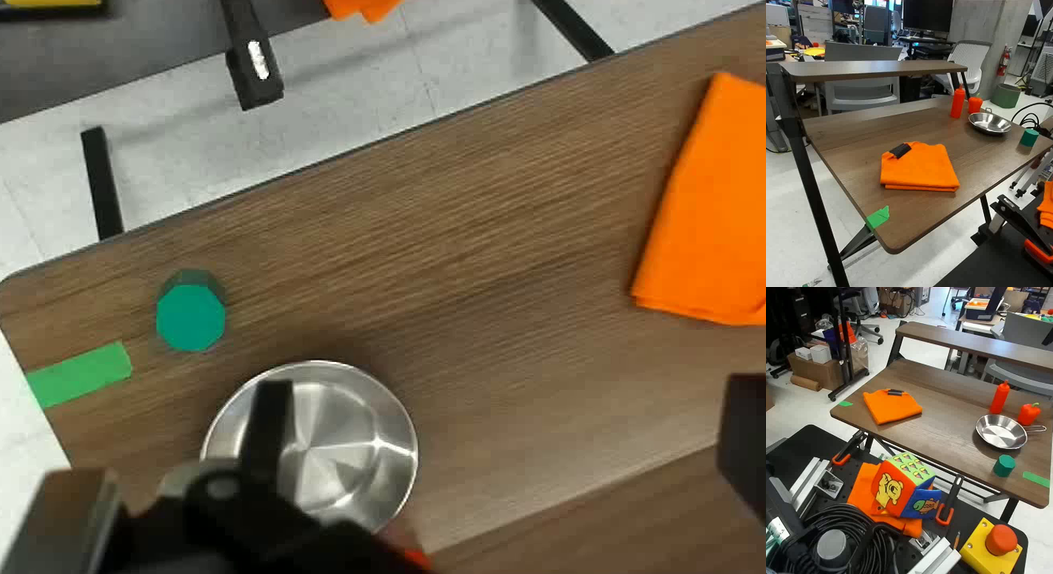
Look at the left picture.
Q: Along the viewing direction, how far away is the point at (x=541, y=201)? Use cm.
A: Roughly 50.5 cm.
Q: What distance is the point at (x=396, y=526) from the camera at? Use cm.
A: Somewhere near 54.2 cm.
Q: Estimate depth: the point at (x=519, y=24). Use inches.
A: Approximately 46.3 in.
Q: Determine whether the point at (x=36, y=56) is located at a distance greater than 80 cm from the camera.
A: No
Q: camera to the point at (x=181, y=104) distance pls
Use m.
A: Close to 1.117 m.
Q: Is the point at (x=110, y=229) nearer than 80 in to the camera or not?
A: Yes
